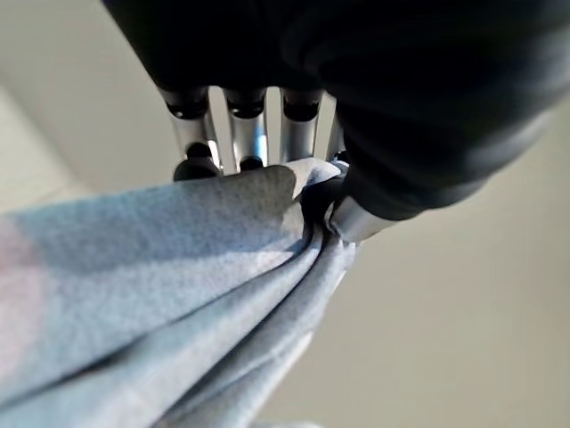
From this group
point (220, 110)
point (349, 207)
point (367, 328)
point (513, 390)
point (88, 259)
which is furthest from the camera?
point (513, 390)

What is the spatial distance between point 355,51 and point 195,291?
76 mm

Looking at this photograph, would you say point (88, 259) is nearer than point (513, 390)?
Yes

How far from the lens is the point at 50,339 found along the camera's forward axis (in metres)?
0.065

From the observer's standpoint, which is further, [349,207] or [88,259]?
[349,207]

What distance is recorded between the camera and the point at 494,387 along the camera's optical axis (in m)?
0.522

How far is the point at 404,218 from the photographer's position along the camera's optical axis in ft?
0.304

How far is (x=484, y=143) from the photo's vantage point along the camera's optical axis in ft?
0.178

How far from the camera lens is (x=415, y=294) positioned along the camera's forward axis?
0.480 m

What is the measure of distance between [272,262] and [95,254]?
0.058 metres

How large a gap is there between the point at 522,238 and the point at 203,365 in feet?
2.078

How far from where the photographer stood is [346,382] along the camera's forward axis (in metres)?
0.470

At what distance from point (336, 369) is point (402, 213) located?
0.447m

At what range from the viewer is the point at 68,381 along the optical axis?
64 millimetres

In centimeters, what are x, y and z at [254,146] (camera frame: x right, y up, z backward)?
(-2.0, 4.4, -14.8)

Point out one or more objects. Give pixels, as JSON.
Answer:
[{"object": "cloth", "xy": [160, 276]}]

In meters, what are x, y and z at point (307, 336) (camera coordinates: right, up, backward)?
(0.008, -0.050, -0.129)

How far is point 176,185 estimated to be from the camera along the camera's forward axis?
0.088m
